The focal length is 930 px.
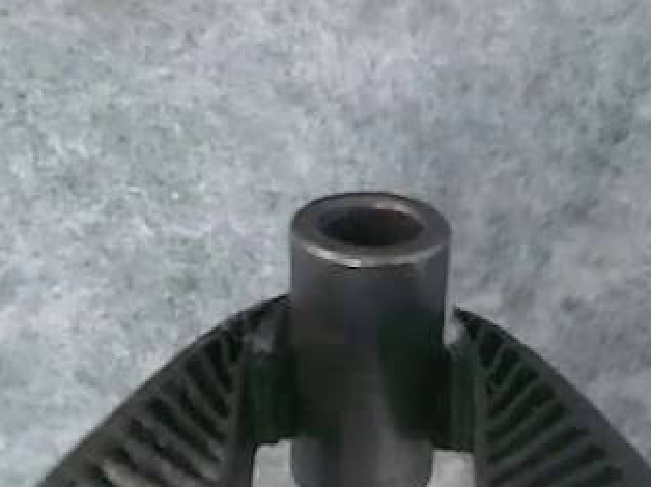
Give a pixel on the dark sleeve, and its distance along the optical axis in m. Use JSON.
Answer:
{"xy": [365, 291], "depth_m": 0.110}

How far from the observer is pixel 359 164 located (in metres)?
0.148

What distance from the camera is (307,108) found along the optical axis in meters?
0.148

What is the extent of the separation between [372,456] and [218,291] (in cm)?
4.1

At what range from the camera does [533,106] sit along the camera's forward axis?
0.483 ft

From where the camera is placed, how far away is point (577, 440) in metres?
0.101

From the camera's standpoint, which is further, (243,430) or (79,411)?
(79,411)

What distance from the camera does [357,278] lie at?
0.110 metres

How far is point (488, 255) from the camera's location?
0.485 feet

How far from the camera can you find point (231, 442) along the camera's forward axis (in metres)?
0.104

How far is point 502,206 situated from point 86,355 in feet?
0.225

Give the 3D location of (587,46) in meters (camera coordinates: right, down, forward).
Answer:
(0.043, -0.032, 0.147)

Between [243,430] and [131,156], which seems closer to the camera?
[243,430]

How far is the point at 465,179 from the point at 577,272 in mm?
24

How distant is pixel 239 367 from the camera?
0.376 ft

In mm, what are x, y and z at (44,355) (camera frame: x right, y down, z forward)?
(-42, 17, 150)

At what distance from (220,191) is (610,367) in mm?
68

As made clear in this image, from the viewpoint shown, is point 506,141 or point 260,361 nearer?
point 260,361
